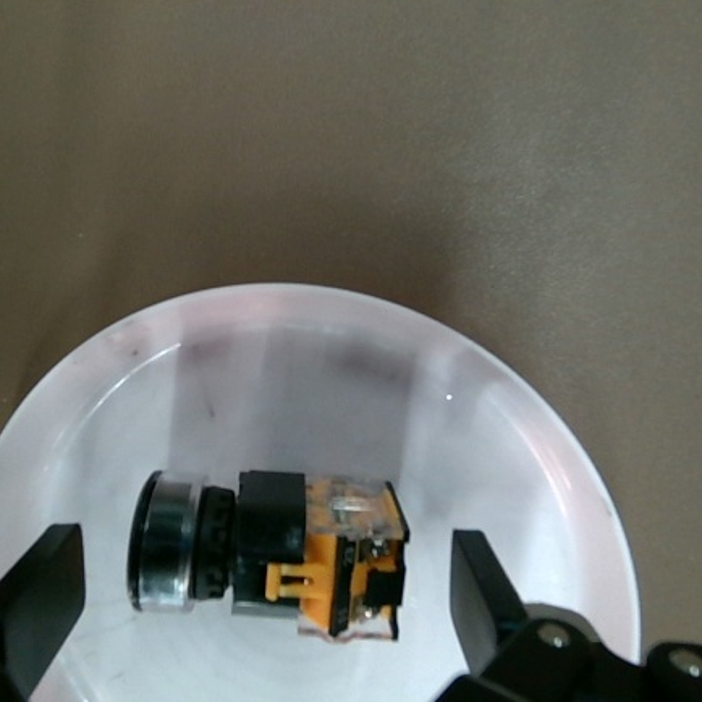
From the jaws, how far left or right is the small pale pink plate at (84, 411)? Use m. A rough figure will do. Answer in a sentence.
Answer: In the left-right direction, the small pale pink plate at (84, 411) is displaced from the claw by 0.06 metres left.
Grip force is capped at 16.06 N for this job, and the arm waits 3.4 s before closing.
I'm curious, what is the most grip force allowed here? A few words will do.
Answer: 16.06 N at most
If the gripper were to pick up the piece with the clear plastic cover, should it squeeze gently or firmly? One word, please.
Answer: Gently
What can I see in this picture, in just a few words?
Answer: Push-button switch, whitish plate, brownish surface, black gripper fingers
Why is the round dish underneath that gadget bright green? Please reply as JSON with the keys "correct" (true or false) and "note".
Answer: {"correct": false, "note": "The dish is not green; it is whitish."}
